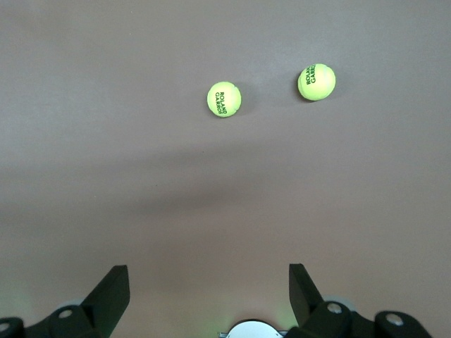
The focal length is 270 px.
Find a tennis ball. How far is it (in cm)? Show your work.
Pixel: (317, 79)
Edge pixels: (303, 95), (330, 68)
Apparent size = √((330 − 303)² + (95 − 68)²) = 38 px
Physical size ≈ 6.7 cm
Distance = focal length × physical size / apparent size = 270 × 6.7 / 38 = 47.6 cm
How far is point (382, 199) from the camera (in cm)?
59.8
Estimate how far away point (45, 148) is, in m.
0.64
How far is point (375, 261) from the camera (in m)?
0.63
